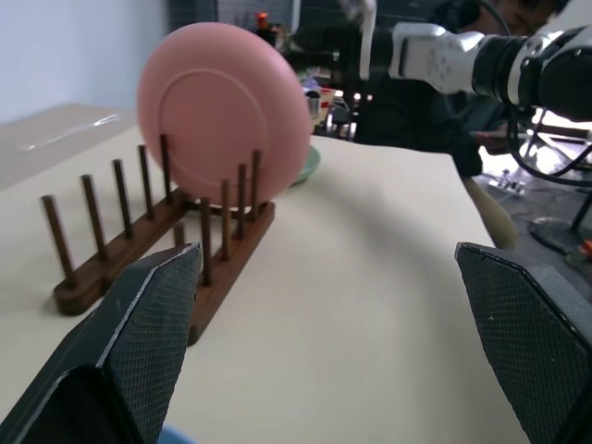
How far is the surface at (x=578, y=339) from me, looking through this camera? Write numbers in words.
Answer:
Six centimetres
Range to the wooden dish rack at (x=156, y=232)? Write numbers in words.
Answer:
Thirty-seven centimetres
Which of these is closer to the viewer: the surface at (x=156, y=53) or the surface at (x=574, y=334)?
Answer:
The surface at (x=574, y=334)
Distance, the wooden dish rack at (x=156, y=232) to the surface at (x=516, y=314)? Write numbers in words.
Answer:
Thirty-five centimetres
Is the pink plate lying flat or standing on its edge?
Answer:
Standing on its edge
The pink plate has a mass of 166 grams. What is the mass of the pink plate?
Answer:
The pink plate has a mass of 166 grams.
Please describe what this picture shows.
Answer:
A pink plate stands in a brown pegged rack on a pale tabletop, with a robotic arm behind it and two dark gripper fingers in the foreground.
